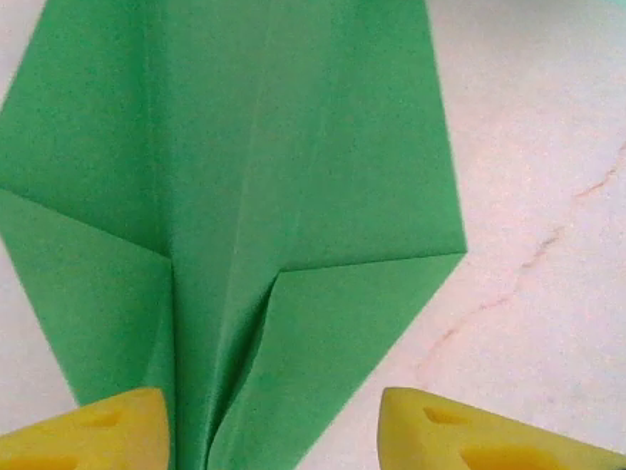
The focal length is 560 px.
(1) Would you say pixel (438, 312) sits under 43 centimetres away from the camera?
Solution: yes
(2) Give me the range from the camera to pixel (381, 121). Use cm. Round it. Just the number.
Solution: 17
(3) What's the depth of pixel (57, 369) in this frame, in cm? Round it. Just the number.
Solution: 15
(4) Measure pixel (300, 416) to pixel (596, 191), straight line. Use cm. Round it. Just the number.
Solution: 12
